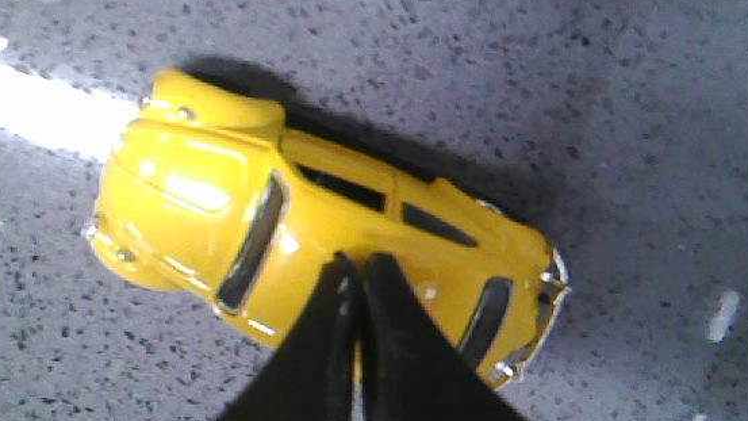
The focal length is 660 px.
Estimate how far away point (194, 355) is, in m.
0.167
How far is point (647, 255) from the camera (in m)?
0.169
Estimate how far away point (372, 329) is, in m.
0.092
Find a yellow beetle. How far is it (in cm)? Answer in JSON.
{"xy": [225, 205], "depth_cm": 12.9}
